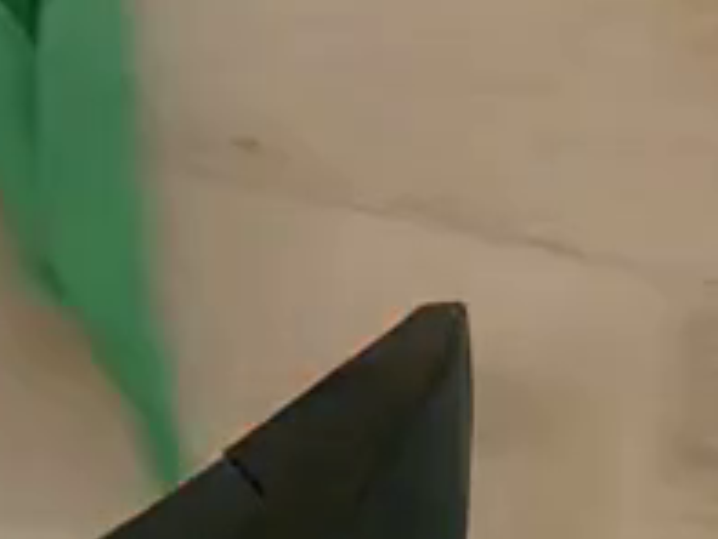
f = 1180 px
The actual distance between point [475, 81] and point [340, 74] is close to 2cm.
The actual distance between point [355, 340] and point [12, 442] is close to 4cm.
The actual distance between point [694, 511] and point [380, 318] is close to 7cm.
From where the picture was taken, point [12, 442] is about 15cm away.
